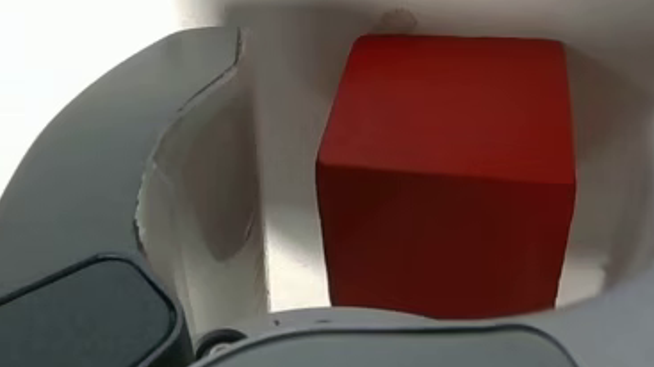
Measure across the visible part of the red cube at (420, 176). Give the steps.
Actual size: about 3.8 cm
Opposite edges: (316, 174), (574, 180)
Size in pixels = sqrt((574 - 316)^2 + (180 - 174)^2) = 258 px
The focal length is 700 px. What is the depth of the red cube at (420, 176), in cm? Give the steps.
Depth = focal length * actual size / size in pixels = 700 * 3.8 / 258 = 10.3 cm
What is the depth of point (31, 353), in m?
0.07
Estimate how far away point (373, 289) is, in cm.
12.0
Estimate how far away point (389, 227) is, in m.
0.11
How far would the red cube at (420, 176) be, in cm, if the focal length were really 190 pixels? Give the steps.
Depth = focal length * actual size / size in pixels = 190 * 3.8 / 258 = 2.8 cm
